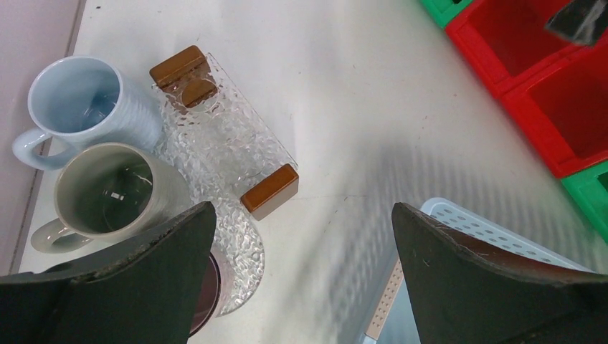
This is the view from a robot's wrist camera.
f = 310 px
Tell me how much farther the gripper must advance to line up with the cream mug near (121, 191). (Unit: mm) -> It's 133 mm.
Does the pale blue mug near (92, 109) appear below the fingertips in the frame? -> No.
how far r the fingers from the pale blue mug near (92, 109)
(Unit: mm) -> Distance is 355 mm.
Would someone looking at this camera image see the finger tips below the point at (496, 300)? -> No.
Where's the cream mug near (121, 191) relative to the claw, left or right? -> It's left for the cream mug near (121, 191).
